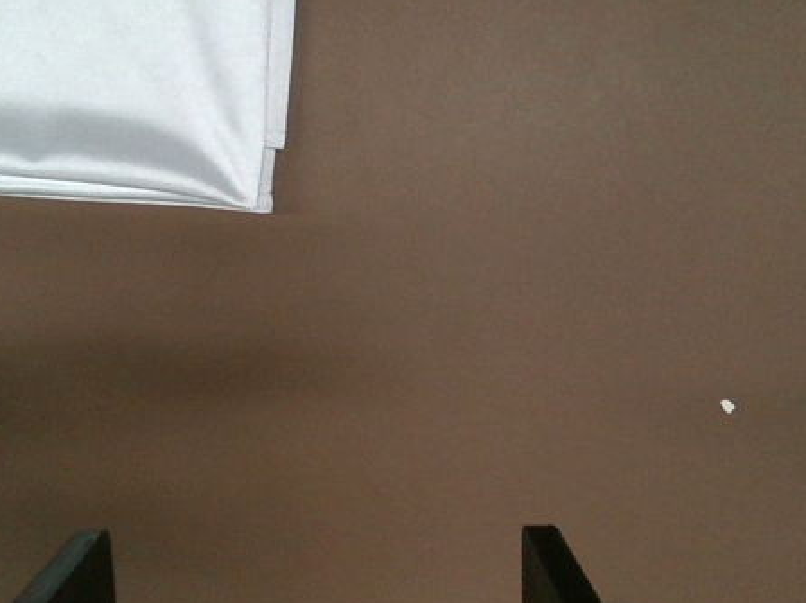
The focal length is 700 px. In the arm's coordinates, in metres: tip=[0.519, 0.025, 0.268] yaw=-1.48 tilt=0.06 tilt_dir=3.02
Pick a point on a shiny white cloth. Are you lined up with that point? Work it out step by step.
Shiny white cloth: at (24, 22)
Spot straight below the gripper: (349, 303)
Offset right in the picture: about -0.184 m
Offset up in the picture: about 0.167 m
Picture right, in the arm's axes = (cos(yaw), sin(yaw)) = (cos(-1.48), sin(-1.48)) = (0.091, -0.996)
Picture up, in the arm's axes = (-sin(yaw), cos(yaw)) = (0.996, 0.091)
Move = offset right * picture right + offset up * picture up = -0.184 * (0.091, -0.996) + 0.167 * (0.996, 0.091) = (0.150, 0.198) m
Goal = tip + move = (0.519, 0.025) + (0.150, 0.198) = (0.669, 0.223) m
Length of the move = sqrt(0.150^2 + 0.198^2) = 0.248 m
Lined up (within 0.02 m)? 0.248 >= 0.02, so no
